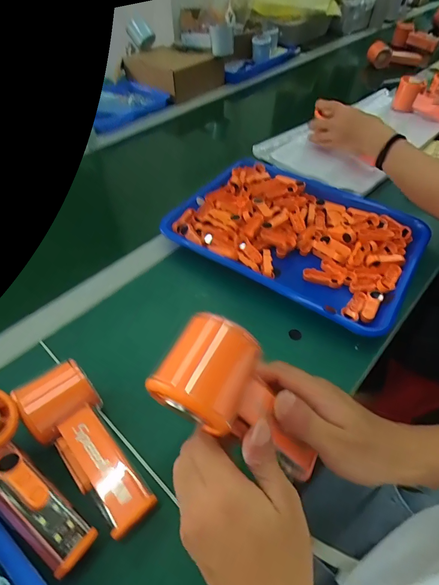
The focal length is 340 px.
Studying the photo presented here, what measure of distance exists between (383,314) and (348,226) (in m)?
0.156

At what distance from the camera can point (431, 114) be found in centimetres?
72.8

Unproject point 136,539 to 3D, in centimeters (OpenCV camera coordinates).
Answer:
(-6.8, 20.3, 27.6)

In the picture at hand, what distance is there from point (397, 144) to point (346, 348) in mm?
328

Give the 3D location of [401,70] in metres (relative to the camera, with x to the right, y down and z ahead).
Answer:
(0.556, -0.677, 1.024)

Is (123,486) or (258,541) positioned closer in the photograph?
(258,541)

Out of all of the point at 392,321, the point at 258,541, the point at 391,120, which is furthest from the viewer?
the point at 391,120

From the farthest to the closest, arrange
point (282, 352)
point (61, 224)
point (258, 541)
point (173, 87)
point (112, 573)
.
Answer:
point (61, 224), point (173, 87), point (282, 352), point (112, 573), point (258, 541)

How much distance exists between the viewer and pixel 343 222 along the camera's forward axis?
1.673 ft

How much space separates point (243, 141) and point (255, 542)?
4.705 ft

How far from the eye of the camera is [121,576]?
0.845 ft

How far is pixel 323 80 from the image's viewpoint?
111.8 centimetres

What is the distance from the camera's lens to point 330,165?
64.7cm

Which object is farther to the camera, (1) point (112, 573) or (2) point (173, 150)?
(2) point (173, 150)

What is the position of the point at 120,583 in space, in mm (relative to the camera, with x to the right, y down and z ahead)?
(-75, 221, 254)

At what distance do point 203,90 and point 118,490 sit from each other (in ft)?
2.666

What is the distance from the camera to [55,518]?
245 mm

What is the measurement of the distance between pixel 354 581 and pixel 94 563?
0.703 feet

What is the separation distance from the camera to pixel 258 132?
53.29 inches

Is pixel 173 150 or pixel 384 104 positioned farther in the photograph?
pixel 173 150

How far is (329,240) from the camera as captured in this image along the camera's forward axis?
47.8 centimetres

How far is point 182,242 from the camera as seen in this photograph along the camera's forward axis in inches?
18.20

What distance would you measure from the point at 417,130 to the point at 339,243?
0.529m
